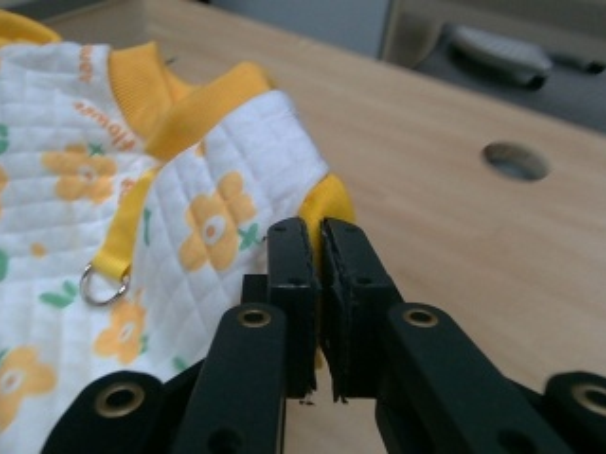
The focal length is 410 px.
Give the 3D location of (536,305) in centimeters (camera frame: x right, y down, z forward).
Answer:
(12.0, 4.1, 22.0)

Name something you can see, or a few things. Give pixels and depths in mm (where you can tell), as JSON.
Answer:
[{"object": "metal ring", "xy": [103, 282]}, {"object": "dress", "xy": [17, 246], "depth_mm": 173}]

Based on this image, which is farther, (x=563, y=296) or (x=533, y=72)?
(x=533, y=72)

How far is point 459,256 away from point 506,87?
1167 millimetres

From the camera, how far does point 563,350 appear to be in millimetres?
203

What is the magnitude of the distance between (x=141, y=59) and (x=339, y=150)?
152 mm

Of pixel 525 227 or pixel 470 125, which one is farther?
pixel 470 125

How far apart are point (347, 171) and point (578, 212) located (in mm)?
146

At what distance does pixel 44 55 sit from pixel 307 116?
190 millimetres

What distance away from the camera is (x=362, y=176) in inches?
11.06

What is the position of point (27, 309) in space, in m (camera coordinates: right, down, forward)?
(-0.117, 0.035, 0.166)

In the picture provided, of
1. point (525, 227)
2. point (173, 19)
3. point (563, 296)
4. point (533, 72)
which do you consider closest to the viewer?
point (563, 296)

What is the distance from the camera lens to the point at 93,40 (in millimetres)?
322

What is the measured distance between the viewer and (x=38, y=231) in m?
0.18

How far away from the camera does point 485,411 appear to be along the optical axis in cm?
5.0

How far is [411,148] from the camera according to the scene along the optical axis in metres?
0.30

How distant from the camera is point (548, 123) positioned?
336mm

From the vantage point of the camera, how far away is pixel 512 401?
5.2cm
